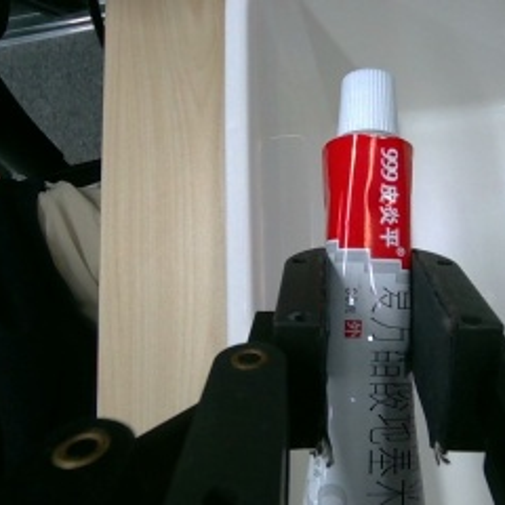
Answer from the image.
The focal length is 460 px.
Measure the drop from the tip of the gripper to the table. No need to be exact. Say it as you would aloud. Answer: Fourteen centimetres.
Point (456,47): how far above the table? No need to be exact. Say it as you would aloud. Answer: Six centimetres.
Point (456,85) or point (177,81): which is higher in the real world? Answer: Point (456,85).
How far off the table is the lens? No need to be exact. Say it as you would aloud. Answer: Twenty-five centimetres.
